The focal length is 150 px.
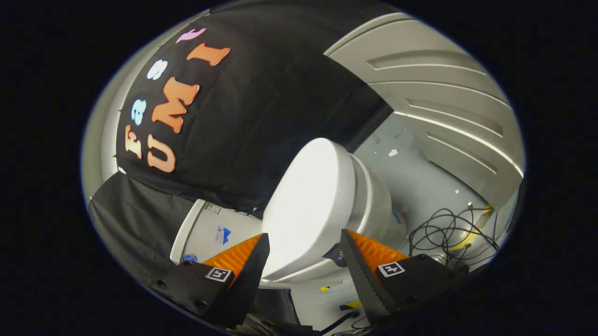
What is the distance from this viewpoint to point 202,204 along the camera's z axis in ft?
1.80

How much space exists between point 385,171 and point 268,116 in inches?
31.93

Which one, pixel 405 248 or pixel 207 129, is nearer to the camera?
pixel 405 248

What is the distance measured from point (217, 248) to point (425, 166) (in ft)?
3.09

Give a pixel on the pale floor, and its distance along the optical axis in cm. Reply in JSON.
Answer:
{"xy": [411, 172], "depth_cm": 60.8}

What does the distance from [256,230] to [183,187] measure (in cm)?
109.3

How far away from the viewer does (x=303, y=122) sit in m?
0.98

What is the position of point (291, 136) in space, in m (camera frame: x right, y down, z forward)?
(-0.084, -0.299, 1.036)

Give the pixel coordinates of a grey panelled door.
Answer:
(444, 107)

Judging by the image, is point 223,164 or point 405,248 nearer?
point 405,248

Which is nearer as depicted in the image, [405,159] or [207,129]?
[405,159]

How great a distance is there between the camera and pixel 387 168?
0.77 m

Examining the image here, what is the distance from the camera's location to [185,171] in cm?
104.1

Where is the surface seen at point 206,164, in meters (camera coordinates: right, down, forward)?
(-0.776, -0.086, 1.047)

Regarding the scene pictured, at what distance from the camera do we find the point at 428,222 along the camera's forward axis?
38.8 centimetres

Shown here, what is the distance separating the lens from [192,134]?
856 mm

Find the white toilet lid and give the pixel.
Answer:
[310, 205]

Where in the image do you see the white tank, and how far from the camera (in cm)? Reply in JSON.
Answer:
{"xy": [205, 231], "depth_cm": 44.9}

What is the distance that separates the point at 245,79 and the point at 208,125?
0.43 metres

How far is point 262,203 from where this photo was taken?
1.42 metres

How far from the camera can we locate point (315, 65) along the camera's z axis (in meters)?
0.71
